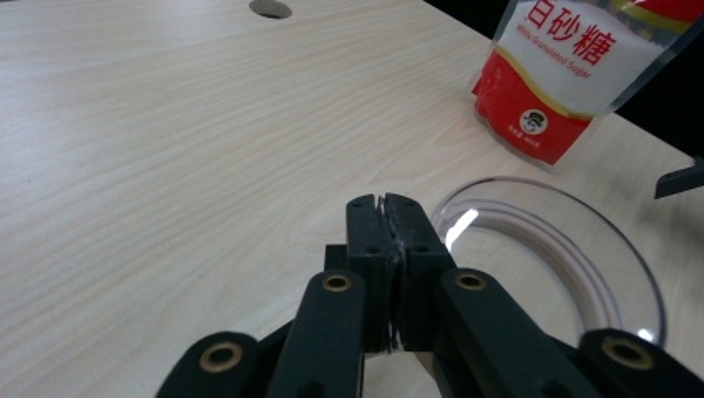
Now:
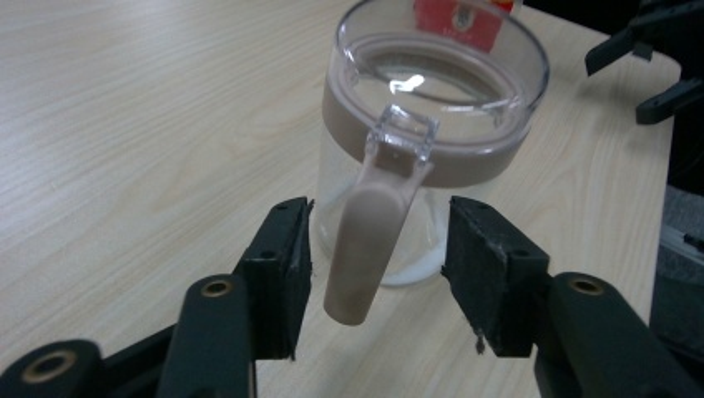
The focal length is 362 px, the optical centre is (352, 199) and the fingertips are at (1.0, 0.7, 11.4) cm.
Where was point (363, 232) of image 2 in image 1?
out of view
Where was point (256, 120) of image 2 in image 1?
[308, 224]
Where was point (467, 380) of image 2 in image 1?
out of view
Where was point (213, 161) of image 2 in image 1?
[260, 277]
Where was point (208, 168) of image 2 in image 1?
[254, 286]
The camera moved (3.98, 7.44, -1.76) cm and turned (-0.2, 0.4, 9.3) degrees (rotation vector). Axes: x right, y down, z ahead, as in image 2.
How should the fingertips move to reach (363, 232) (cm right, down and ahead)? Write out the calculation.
Same point in image 1: out of view, so can't triangulate
Estimated depth ~ 8.4 cm
Right of the camera = (x - centre x) * depth / focal length = (363 - 352) * 8.4 / 362 = 0.3 cm
Down from the camera = (y - centre y) * depth / focal length = (232 - 199) * 8.4 / 362 = 0.8 cm
From the fingertips = (right, down, depth) - fingertips = (0.3, 0.8, 8.4) - (1.0, 0.7, 11.4) = (-0.7, 0.1, -3.0) cm
Between the fingers? maybe
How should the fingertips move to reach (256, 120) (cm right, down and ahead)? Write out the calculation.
Same point in image 1: (308, 224)
Lens distortion: small
Corrected for the turn = (308, 224) rotated by (0.2, -0.4, -9.3) degrees = (310, 230)
Parallax in y = 230 - 120 = 110 px
Pixels from centre = 230 - 199 = 31 px
Depth = (focal length * move down - pixels from centre * move ahead) / parallax = (362 * 7.44 - 31 * (-1.76)) / 110 = (2693.28 - (-54.56)) / 110 = 2747.84 / 110 = 25.0 cm
Right of the camera = (x - centre x) * depth / focal length = (256 - 352) * 25.0 / 362 = -6.6 cm
Down from the camera = (y - centre y) * depth / focal length = (120 - 199) * 25.0 / 362 = -5.5 cm
From the fingertips = (right, down, depth) - fingertips = (-6.6, -5.5, 25.0) - (1.0, 0.7, 11.4) = (-7.6, -6.2, 13.6) cm
Between the fingers? no
